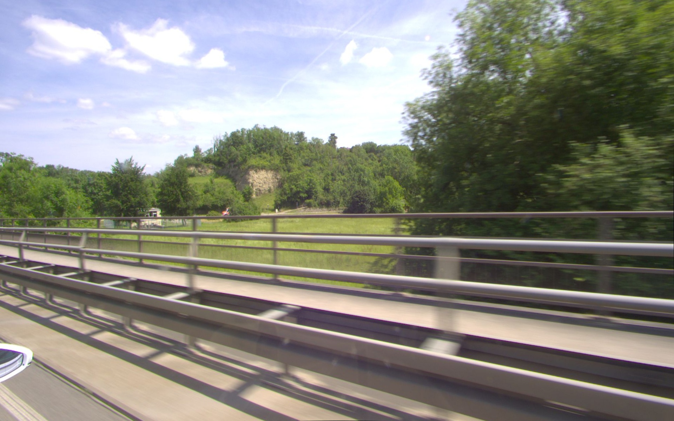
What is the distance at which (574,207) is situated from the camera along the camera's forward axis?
7.96 meters

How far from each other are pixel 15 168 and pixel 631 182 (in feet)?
128

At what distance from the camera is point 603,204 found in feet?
24.6

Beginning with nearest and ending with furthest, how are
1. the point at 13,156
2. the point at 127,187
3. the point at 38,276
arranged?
1. the point at 38,276
2. the point at 13,156
3. the point at 127,187

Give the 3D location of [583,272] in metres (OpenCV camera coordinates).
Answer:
(5.23, 1.13, 7.31)

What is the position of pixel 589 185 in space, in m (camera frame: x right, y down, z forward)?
(5.20, -0.63, 7.11)

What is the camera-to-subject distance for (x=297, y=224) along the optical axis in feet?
243

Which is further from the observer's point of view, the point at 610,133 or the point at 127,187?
the point at 127,187

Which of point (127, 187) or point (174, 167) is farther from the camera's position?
point (174, 167)

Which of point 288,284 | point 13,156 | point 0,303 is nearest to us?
point 0,303

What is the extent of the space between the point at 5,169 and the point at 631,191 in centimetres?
4522

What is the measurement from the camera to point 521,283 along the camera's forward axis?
811 cm

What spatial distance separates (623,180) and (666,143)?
0.98 meters

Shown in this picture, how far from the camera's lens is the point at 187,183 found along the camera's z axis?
244 feet

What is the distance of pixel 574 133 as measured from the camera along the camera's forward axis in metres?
9.06

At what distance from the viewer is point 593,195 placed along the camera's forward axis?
6.99 metres

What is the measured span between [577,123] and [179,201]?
251ft

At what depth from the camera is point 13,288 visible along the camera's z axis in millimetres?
6851

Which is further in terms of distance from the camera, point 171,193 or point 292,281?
point 171,193

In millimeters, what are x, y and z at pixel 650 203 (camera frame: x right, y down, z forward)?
(5966, -245, 6574)

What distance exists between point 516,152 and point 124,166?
232 feet

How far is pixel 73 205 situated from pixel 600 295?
30.9 meters

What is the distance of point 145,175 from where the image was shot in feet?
223
